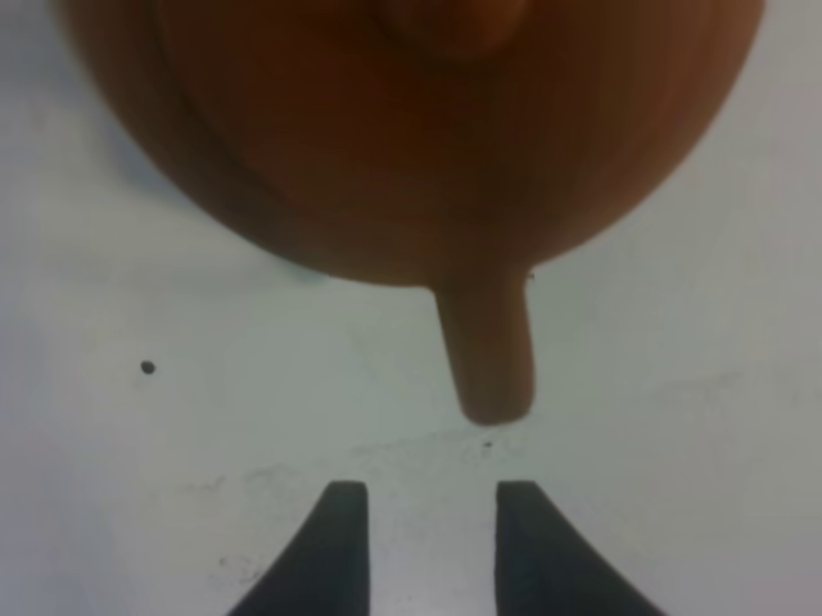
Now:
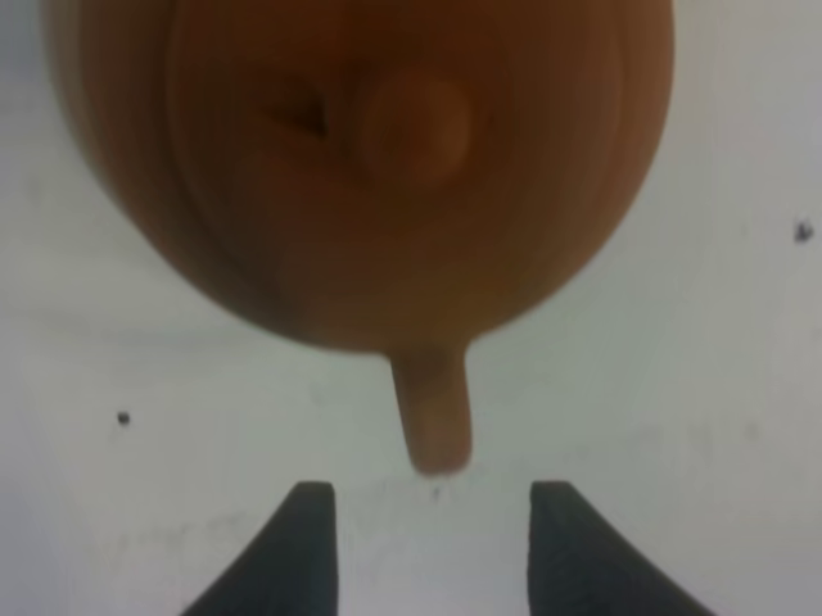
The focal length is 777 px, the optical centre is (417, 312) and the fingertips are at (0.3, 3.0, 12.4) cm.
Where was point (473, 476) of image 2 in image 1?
[530, 429]
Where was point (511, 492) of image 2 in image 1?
[575, 448]
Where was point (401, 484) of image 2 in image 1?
[448, 438]
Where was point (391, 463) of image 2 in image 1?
[439, 414]
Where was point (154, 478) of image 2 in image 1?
[183, 430]
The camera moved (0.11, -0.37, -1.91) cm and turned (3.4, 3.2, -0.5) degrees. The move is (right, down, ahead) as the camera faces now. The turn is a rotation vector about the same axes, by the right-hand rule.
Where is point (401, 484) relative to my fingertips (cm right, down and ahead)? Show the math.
In image 1: (448, 438)
Lens distortion: small
Without the rotation = (448, 438) rotated by (-3.4, -3.2, 0.5) degrees = (403, 486)
Parallax in x = 403 - 401 = 2 px, too small to triangulate
Depth by eye ≈ 21.0 cm
Right of the camera = (x - centre x) * depth / focal length = (401 - 417) * 21.0 / 777 = -0.4 cm
Down from the camera = (y - centre y) * depth / focal length = (484 - 312) * 21.0 / 777 = 4.6 cm
Offset = (right, down, depth) - fingertips = (-0.4, 4.6, 21.0) - (0.3, 3.0, 12.4) = (-0.7, 1.6, 8.6) cm
Between the fingers? no
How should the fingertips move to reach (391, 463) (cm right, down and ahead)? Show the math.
In image 1: (439, 414)
Lens distortion: small
Without the rotation = (439, 414) rotated by (-3.4, -3.2, 0.5) degrees = (394, 461)
Parallax in x = 394 - 391 = 3 px, too small to triangulate
Depth by eye ≈ 20.7 cm
Right of the camera = (x - centre x) * depth / focal length = (391 - 417) * 20.7 / 777 = -0.7 cm
Down from the camera = (y - centre y) * depth / focal length = (463 - 312) * 20.7 / 777 = 4.0 cm
Offset = (right, down, depth) - fingertips = (-0.7, 4.0, 20.7) - (0.3, 3.0, 12.4) = (-1.0, 1.0, 8.3) cm
Between the fingers? no
